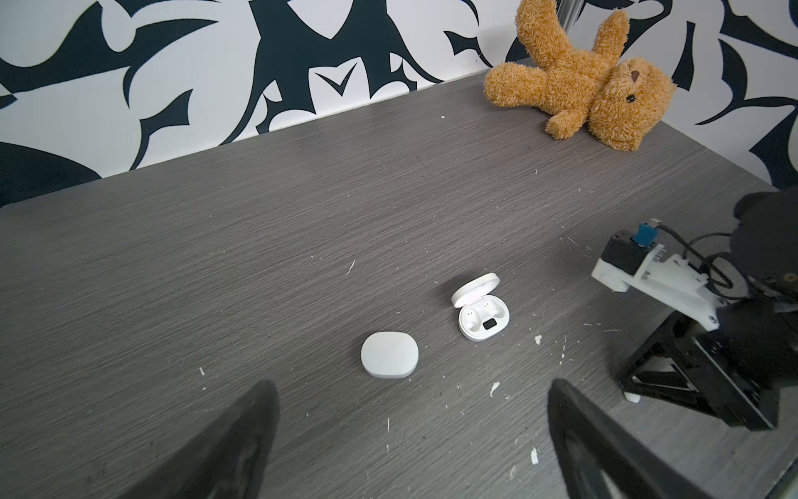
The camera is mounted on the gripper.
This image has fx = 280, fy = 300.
Input: Is the closed case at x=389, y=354 left or right of the gripper, and by how much?
Output: 1.8 centimeters left.
Input: Given the gripper's current pointing direction, how far ahead of the fingertips is the closed case?
Output: 14.5 centimeters.
